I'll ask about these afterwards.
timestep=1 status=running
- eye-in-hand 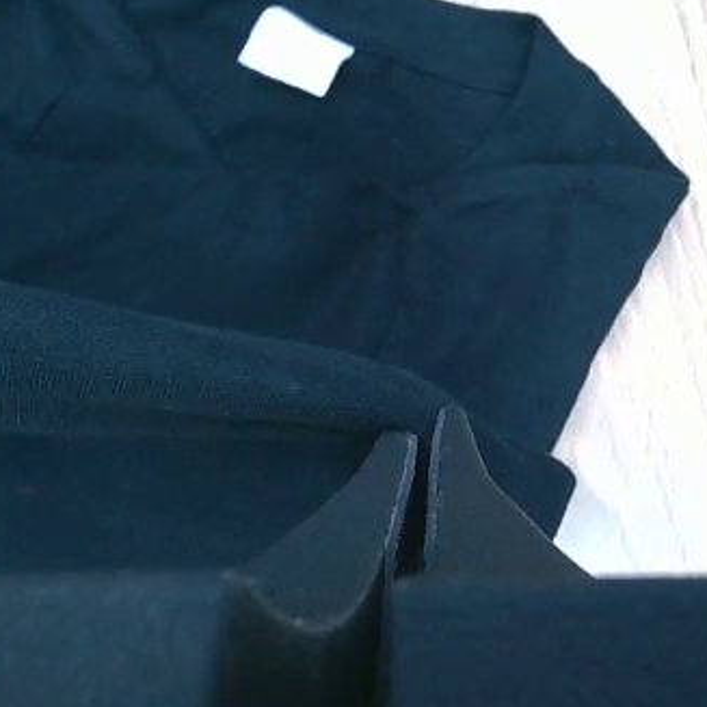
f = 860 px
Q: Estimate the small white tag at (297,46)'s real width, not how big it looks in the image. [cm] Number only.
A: 2.2
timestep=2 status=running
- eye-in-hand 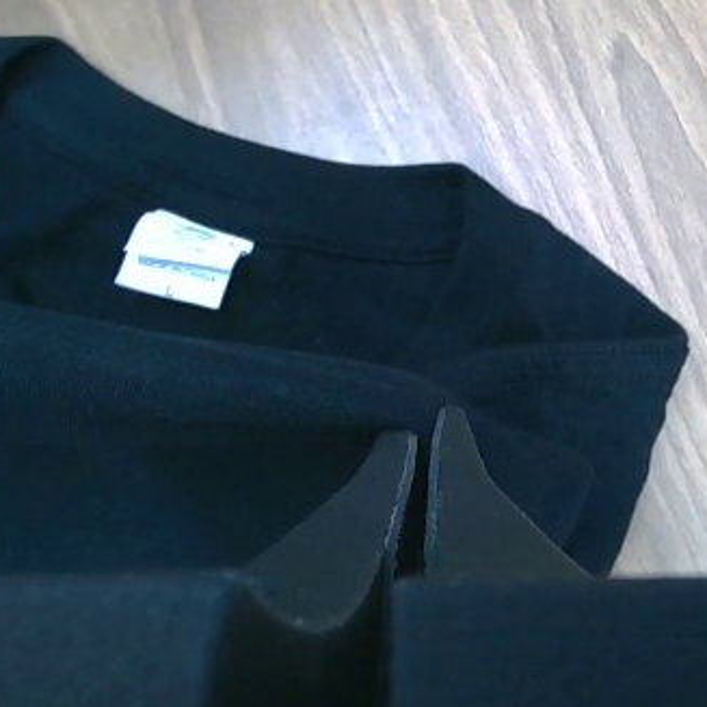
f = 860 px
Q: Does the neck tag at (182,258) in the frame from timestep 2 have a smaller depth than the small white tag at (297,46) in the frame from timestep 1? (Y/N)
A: Y
